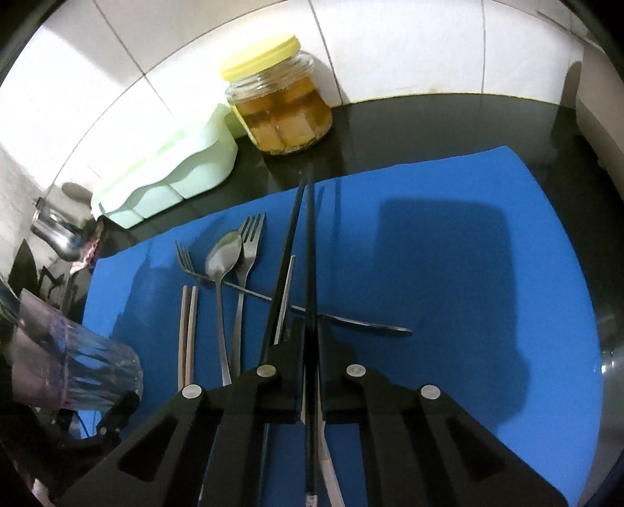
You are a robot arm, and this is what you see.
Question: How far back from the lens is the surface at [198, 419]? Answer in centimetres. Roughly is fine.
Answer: 6

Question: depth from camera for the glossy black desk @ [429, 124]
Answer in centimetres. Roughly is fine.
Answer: 19

